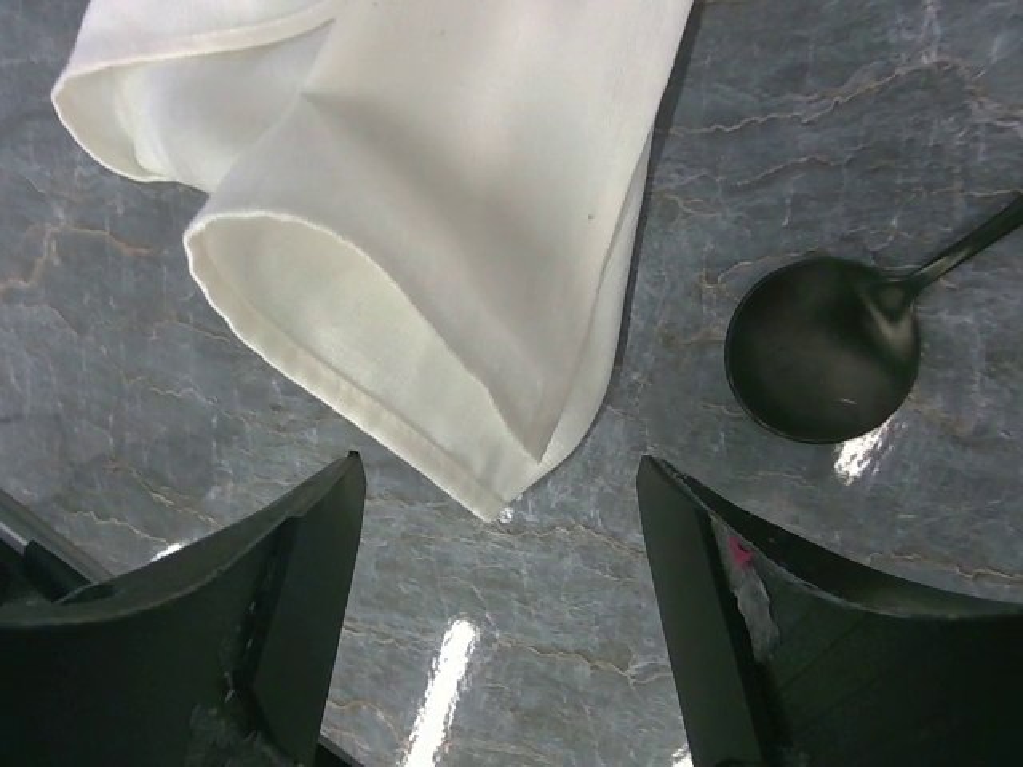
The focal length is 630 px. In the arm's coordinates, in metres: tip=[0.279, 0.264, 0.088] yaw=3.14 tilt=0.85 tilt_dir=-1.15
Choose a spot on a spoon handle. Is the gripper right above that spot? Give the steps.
Spoon handle: at (1003, 222)
Spot straight below the gripper: (586, 426)
Error right in the picture ≈ 0.110 m
Error up in the picture ≈ 0.060 m
Picture right, in the arm's axes = (cos(yaw), sin(yaw)) = (cos(3.14), sin(3.14)) = (-1.000, 0.002)
Picture up, in the arm's axes = (-sin(yaw), cos(yaw)) = (-0.002, -1.000)
Move = error right × picture right + error up × picture up = 0.110 × (-1.000, 0.002) + 0.060 × (-0.002, -1.000) = (-0.110, -0.060) m
Target = tip + move = (0.279, 0.264) + (-0.110, -0.060) = (0.169, 0.204) m
Length of the move = √((-0.110)² + (-0.060)²) = 0.125 m
Lined up (within 0.02 m)? 0.125 ≥ 0.02, so no
